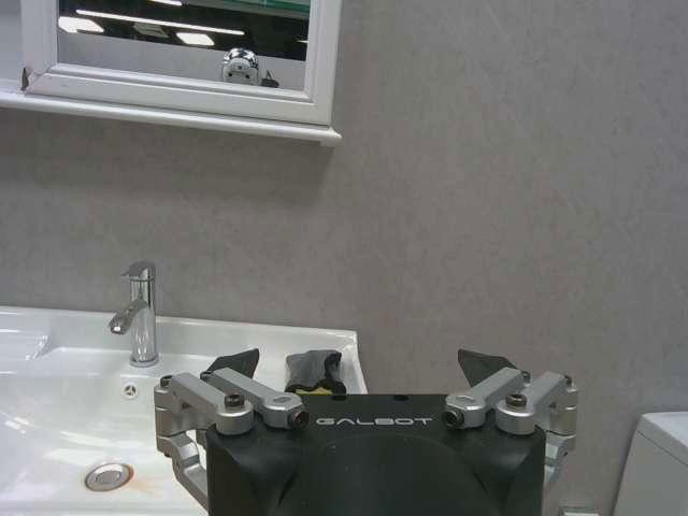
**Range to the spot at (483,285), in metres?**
0.869 m

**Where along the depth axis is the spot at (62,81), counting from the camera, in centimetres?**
63.6 cm

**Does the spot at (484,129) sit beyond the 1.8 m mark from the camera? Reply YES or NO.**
NO

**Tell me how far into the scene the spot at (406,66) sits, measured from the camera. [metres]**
0.773 m

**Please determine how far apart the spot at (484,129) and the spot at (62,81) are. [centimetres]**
72.6 cm

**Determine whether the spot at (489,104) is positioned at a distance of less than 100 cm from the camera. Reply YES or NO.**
YES

